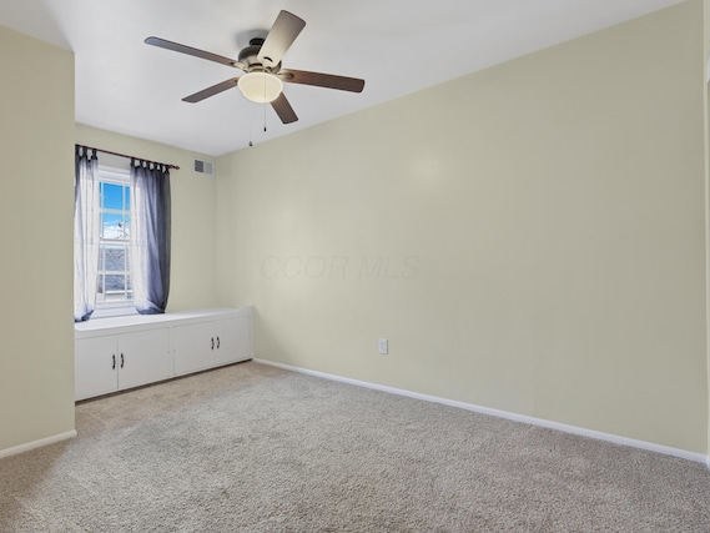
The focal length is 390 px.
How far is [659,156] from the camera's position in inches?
92.2

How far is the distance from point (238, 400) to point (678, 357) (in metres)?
3.00

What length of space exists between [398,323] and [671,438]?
1.86m

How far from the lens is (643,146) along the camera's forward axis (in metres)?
2.39

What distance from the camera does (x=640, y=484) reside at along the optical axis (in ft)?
6.61

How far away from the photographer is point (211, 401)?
10.5 ft

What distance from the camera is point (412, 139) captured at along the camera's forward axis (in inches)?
130

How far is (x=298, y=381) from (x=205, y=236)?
7.29ft

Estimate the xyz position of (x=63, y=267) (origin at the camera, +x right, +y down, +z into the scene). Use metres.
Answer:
(-1.92, 0.01, 2.51)

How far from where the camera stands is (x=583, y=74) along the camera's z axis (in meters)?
2.57

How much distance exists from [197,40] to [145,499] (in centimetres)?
261

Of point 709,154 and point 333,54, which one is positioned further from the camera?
point 333,54

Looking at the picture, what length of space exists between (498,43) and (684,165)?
1.31 metres

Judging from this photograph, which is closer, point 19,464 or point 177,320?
point 19,464

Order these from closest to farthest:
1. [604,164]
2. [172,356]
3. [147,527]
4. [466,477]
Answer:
1. [147,527]
2. [466,477]
3. [604,164]
4. [172,356]

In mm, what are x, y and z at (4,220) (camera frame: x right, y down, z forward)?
(-2091, -275, 2264)

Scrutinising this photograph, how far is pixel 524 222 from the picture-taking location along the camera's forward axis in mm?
2787

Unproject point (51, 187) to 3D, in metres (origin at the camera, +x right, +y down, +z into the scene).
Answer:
(-1.96, -0.51, 2.47)

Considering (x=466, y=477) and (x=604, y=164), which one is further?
(x=604, y=164)

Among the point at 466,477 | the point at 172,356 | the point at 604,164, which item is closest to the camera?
the point at 466,477

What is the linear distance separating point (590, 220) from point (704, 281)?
2.12 ft

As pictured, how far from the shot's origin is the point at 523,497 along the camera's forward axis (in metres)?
1.90

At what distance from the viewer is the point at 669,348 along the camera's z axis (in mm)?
2327
